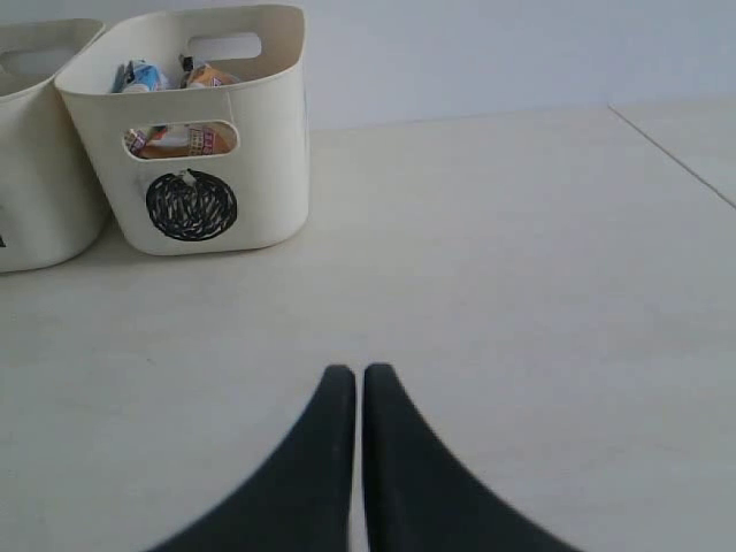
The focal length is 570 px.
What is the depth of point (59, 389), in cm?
35.9
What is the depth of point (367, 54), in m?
0.628
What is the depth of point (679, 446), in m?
0.301
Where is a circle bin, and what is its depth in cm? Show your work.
Position in the image: (242, 198)
Endpoints: (83, 139), (306, 124)
Apparent size = √((306 − 83)² + (139 − 124)²) = 224 px
Actual size ≈ 16.1 cm
Depth = focal length × actual size / apparent size = 570 × 16.1 / 224 = 41.0 cm
